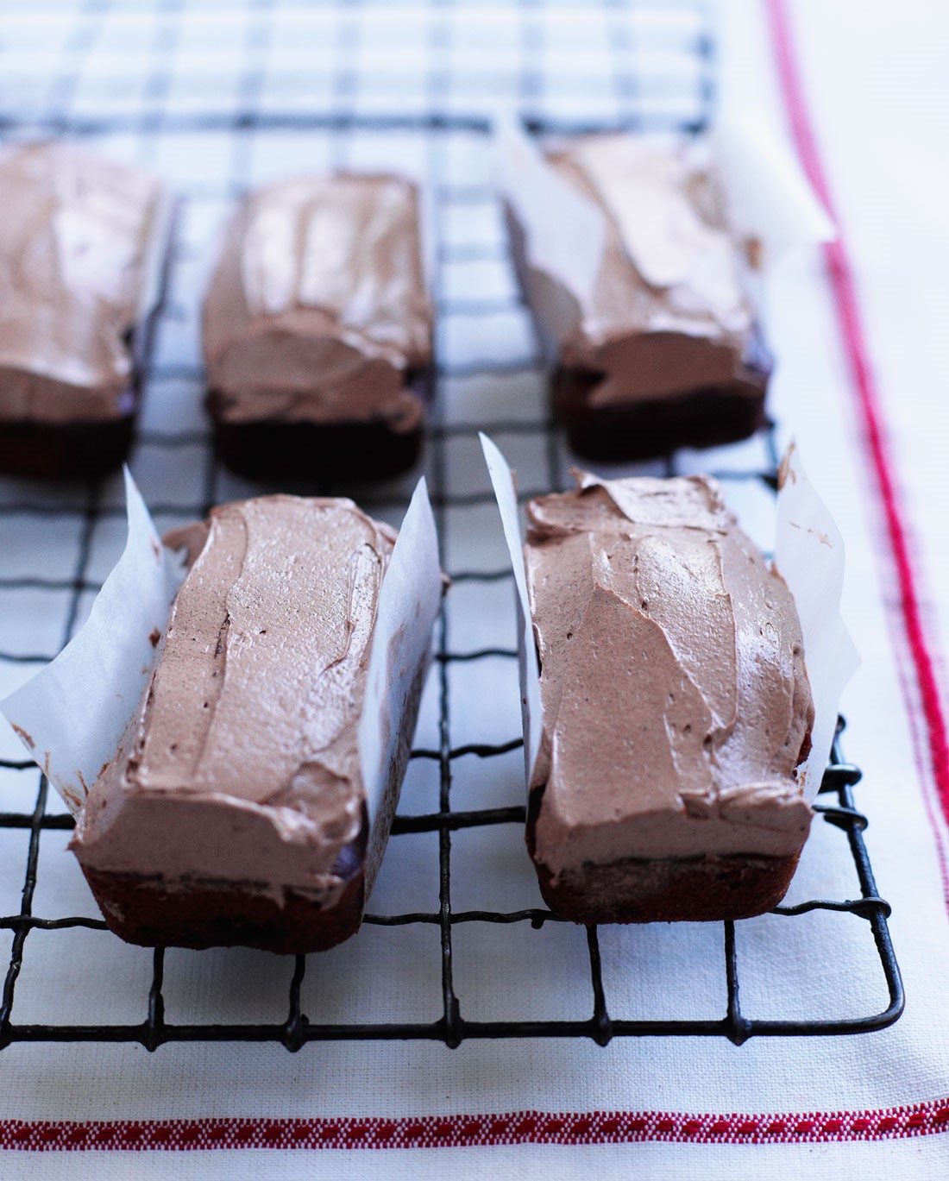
[request] Which is nearest the camera out of pixel (x=928, y=896) and pixel (x=264, y=807)?
[reply] pixel (x=264, y=807)
[request] Which is nearest the camera out of the mini loaf cake seen at (x=252, y=741) and pixel (x=105, y=358)?
[reply] the mini loaf cake seen at (x=252, y=741)
[request] What's the as-the-crow-flies distance from the mini loaf cake seen at (x=252, y=741) to the chocolate frosting seen at (x=663, y=677)? Measure in centimeters.
[reply] about 8.1 centimetres
[request] Say whether the chocolate frosting seen at (x=663, y=677) is located less than 70 centimetres from the camera that shot this.
[reply] yes
[request] Need depth of pixel (x=195, y=678) from the camera. Measure in centimeters.
[reply] about 36.4 centimetres
[request] Can you estimate how far pixel (x=264, y=807) is from pixel (x=928, y=896)? Measure in centimeters.
[reply] about 15.0 centimetres
[request] How far from pixel (x=105, y=358) is pixel (x=195, y=678)? Measure in centimeters.
[reply] about 13.1 centimetres
